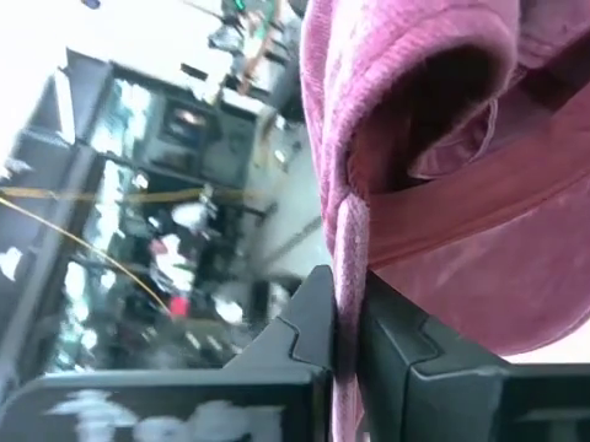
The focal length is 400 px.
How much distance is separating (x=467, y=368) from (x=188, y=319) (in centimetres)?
421.8

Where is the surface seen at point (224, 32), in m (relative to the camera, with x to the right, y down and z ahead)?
(-0.663, -1.777, 3.774)

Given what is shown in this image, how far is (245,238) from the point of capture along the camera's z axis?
4.717m

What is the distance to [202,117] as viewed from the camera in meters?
4.589

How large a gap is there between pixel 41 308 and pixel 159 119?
227.1 cm

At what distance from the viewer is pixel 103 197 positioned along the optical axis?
428.1 cm

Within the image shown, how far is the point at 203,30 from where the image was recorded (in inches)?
149.33

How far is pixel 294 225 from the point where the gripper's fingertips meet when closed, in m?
3.923

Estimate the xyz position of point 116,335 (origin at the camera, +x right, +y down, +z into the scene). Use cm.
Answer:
(-184.0, 118.4, 418.4)

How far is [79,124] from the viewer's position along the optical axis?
4.171 m

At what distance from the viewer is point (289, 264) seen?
387.3cm

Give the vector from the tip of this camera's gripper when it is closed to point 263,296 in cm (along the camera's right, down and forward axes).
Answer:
(-32.5, 73.9, 393.8)

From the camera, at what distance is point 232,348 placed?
377.7 centimetres

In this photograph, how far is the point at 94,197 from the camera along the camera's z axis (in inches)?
166.57

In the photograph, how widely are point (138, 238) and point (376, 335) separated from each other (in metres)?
4.615

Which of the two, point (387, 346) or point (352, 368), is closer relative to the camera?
point (387, 346)

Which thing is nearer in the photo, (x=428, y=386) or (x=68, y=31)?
(x=428, y=386)

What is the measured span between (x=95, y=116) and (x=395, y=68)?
4.779 metres

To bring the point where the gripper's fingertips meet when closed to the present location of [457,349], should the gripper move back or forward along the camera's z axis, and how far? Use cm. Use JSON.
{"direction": "back", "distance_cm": 4.7}

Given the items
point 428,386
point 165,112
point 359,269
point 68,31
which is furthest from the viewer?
point 165,112

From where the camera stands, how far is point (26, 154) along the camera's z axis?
3997mm

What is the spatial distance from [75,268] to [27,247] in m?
0.473

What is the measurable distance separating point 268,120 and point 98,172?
1941 mm

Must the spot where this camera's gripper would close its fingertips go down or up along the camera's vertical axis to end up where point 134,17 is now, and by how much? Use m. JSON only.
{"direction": "up", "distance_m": 1.912}

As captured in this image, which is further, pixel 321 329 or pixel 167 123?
pixel 167 123

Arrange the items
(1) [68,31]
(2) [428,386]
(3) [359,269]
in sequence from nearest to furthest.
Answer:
(2) [428,386] < (3) [359,269] < (1) [68,31]

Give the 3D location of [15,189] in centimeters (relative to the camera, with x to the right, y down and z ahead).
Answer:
(-272.0, -30.6, 396.4)
